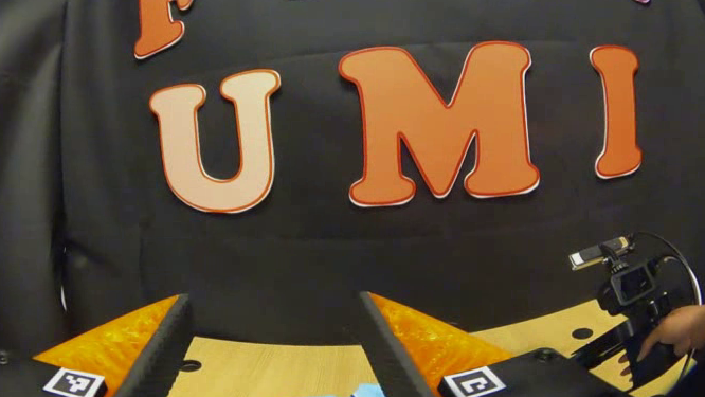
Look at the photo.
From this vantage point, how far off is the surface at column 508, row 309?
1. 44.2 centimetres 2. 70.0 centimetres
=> 2
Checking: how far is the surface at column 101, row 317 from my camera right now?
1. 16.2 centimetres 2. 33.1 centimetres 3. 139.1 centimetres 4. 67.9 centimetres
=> 4
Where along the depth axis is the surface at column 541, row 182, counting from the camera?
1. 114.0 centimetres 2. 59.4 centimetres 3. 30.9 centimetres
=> 2
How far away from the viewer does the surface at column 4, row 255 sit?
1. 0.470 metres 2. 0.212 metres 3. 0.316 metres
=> 1
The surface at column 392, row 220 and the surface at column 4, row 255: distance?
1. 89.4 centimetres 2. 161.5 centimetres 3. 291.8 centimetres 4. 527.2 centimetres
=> 1
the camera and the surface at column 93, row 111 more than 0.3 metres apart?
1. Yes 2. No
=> 1
